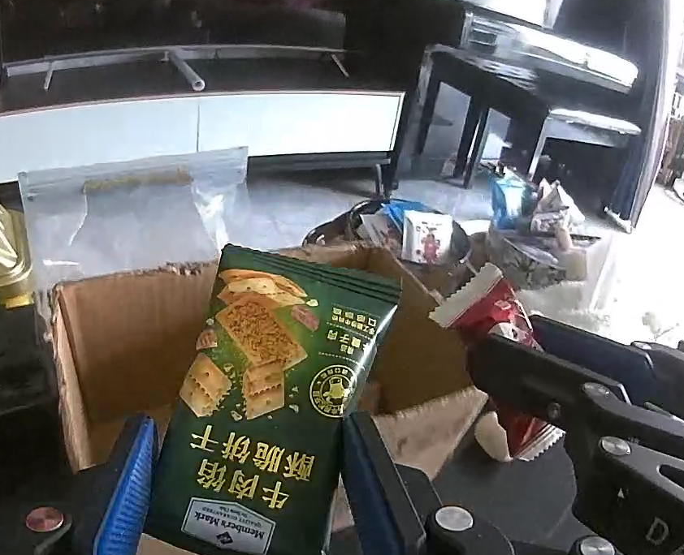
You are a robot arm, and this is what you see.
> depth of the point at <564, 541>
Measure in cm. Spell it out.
Thirty-six centimetres.
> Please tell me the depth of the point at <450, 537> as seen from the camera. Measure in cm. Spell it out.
Seven centimetres.
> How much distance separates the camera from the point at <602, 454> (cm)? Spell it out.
Nine centimetres.
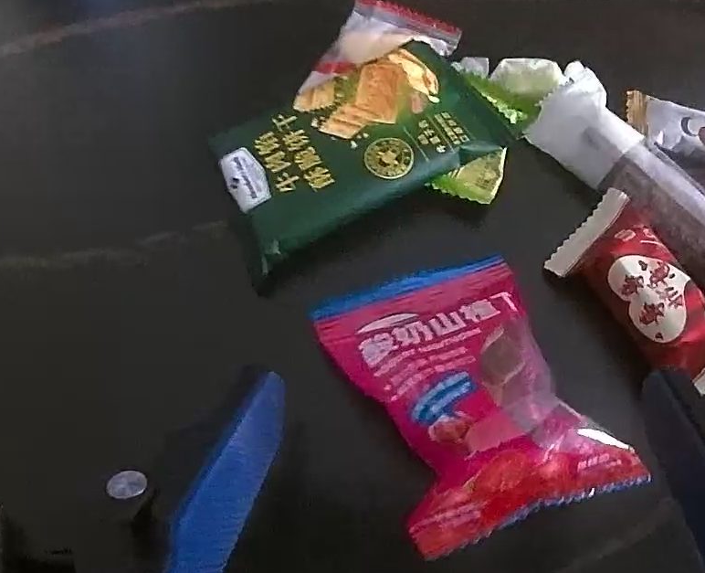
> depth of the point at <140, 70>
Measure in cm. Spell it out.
Twenty centimetres.
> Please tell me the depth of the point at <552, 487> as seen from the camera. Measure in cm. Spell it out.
Eleven centimetres.
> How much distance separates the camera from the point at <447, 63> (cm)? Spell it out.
Eighteen centimetres.
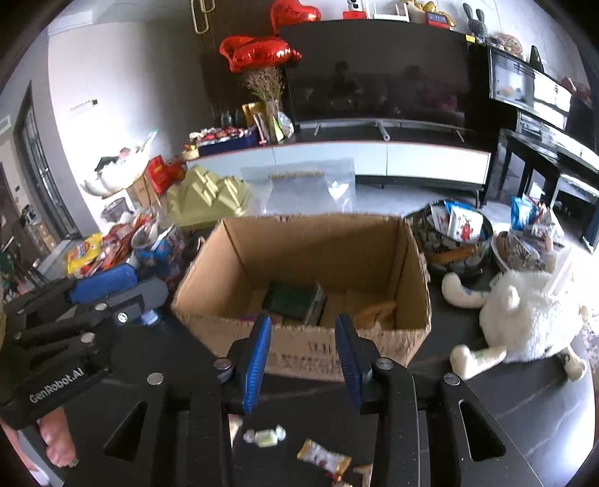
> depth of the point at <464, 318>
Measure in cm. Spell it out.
Twenty-nine centimetres.
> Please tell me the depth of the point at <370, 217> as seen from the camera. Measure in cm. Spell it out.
Twenty-five centimetres.
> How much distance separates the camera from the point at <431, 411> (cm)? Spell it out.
Six centimetres.
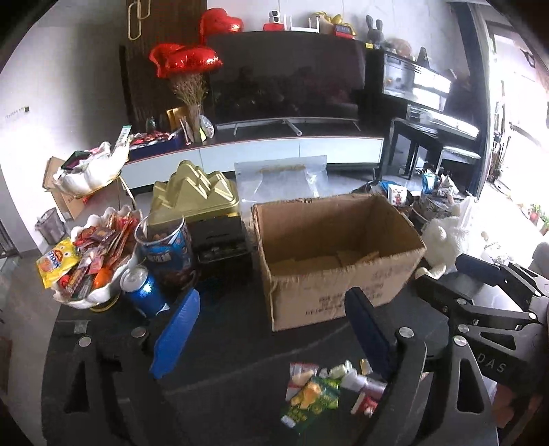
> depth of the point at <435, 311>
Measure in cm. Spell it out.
Thirty-one centimetres.
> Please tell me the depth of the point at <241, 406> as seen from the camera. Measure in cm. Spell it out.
Twenty-three centimetres.
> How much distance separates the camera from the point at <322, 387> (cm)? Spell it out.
Twenty-three centimetres.
